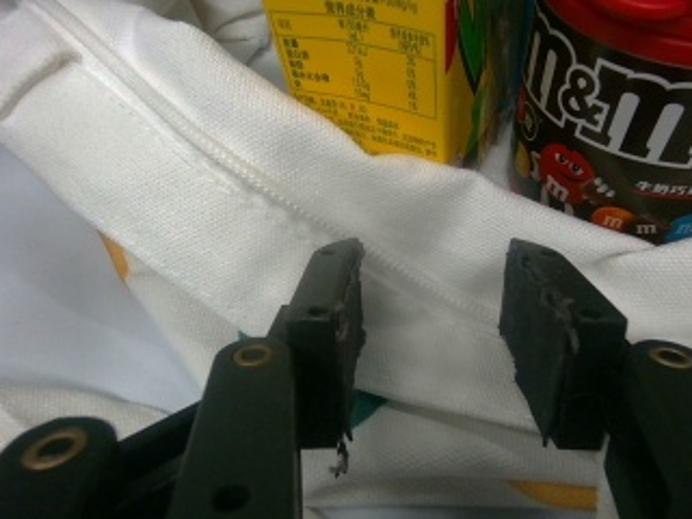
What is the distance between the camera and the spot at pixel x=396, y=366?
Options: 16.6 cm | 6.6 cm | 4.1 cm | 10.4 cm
10.4 cm
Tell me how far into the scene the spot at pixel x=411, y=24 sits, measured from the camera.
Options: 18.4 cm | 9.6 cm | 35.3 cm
9.6 cm
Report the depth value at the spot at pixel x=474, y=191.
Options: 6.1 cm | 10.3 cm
10.3 cm
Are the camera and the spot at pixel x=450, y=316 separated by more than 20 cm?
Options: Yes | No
No
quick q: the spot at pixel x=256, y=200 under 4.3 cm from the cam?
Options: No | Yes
No
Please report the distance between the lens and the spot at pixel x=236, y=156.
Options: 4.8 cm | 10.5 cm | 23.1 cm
10.5 cm
